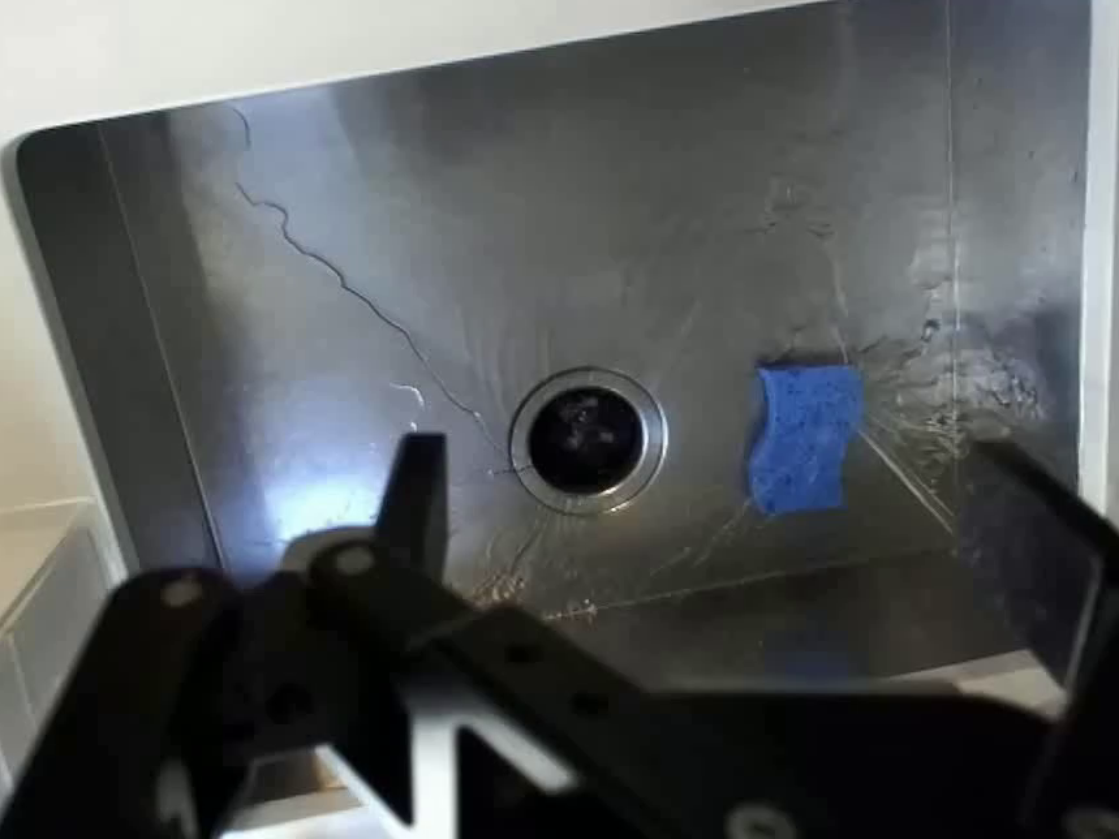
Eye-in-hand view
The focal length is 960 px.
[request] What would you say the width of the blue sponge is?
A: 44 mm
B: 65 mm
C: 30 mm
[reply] B: 65 mm
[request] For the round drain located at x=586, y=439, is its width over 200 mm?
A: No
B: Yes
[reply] A: No
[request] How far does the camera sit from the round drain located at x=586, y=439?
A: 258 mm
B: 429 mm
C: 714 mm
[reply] C: 714 mm
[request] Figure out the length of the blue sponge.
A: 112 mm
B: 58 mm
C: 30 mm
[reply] A: 112 mm
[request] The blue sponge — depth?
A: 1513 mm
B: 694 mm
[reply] B: 694 mm
